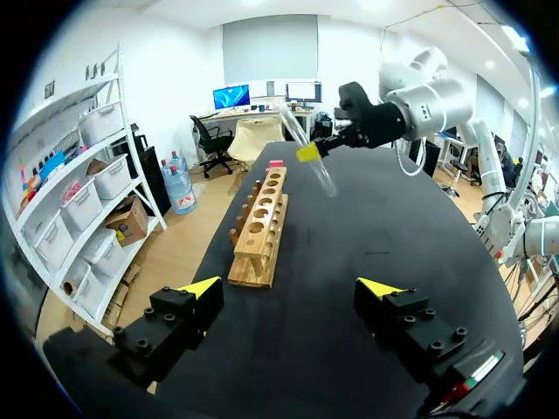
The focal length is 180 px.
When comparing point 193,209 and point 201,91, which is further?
point 201,91

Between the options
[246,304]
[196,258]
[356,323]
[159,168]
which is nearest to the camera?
[356,323]

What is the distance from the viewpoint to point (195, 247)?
131.4cm

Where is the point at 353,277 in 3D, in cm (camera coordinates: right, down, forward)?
(10.5, 10.3, 27.2)

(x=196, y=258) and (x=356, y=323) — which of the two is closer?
(x=356, y=323)

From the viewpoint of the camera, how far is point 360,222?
0.380 metres

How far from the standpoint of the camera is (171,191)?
150.5cm

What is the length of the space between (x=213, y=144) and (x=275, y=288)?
84.71 inches

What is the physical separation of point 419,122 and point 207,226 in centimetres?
161.3

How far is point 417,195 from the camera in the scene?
467 millimetres

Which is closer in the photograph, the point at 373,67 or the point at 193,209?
the point at 193,209

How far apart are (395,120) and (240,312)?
14.74 inches

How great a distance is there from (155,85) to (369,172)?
242.3cm

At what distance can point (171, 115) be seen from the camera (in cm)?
180.5

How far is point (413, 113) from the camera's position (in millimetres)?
206

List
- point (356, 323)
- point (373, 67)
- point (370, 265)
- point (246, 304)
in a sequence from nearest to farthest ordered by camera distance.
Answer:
point (356, 323) < point (246, 304) < point (370, 265) < point (373, 67)

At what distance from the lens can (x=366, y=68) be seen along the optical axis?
6.746 ft

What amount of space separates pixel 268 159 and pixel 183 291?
2.156 ft

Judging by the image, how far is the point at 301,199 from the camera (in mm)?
451

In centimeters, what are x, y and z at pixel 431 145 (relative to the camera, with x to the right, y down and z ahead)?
(203.9, -96.7, 188.6)

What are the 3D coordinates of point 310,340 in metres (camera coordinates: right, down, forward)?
(0.029, 0.164, 0.194)

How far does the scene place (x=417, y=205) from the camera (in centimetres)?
42.7

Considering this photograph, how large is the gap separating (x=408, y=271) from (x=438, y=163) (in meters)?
3.840
